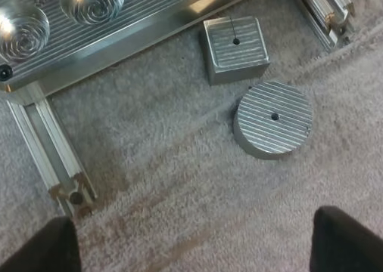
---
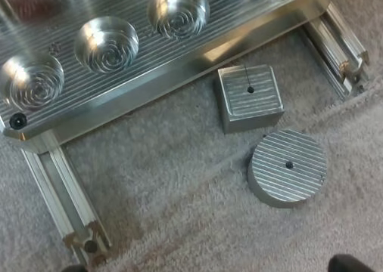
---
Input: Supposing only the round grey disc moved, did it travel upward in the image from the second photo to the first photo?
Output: yes
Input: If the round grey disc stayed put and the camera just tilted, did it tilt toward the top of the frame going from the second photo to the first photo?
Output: no
